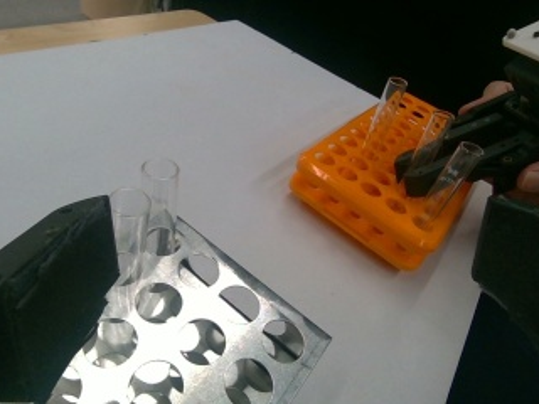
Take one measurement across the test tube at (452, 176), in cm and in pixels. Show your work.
Physical span ≈ 6.9 cm
Edge pixels: (418, 226), (474, 146)
Apparent span = √((474 − 418)² + (226 − 146)²) = 98 px
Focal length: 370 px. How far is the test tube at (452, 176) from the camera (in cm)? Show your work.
Distance from the camera = focal length × physical span / apparent span = 370 × 6.9 / 98 = 26.1 cm
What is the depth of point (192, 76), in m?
0.447
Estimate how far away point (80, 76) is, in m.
0.386
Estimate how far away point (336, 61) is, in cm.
117.9
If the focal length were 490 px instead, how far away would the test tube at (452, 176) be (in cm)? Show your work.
Distance from the camera = focal length × physical span / apparent span = 490 × 6.9 / 98 = 34.5 cm
